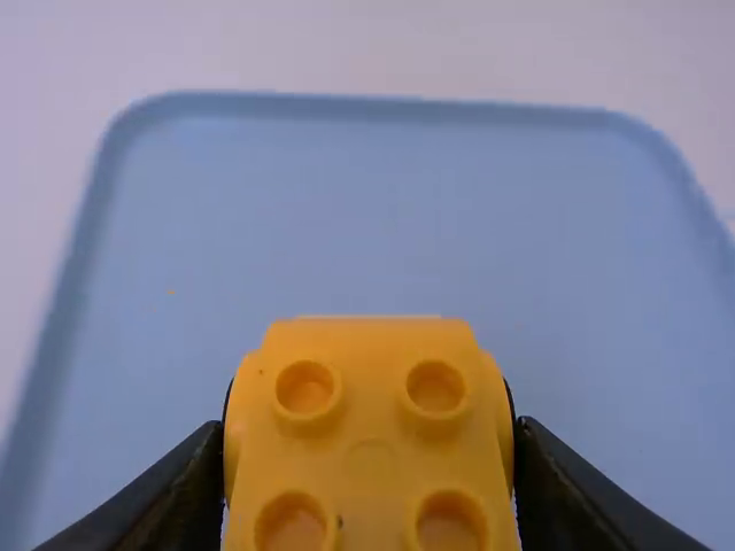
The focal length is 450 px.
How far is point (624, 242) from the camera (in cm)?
20.5
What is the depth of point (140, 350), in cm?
15.6
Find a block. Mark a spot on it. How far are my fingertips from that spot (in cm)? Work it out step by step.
Where the fingertips would meet: pixel (372, 445), depth: about 9.5 cm
Block: pixel (370, 460), depth: about 7.5 cm
Ahead = object depth - fingertip depth = 7.5 - 9.5 = -2.0 cm
Right of the fingertips: about 0.0 cm
Down from the fingertips: about -0.5 cm
Total distance = sqrt(ahead^2 + right^2 + down^2) = sqrt((-2.0)^2 + 0.0^2 + (-0.5)^2) = 2.1 cm
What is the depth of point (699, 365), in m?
0.18
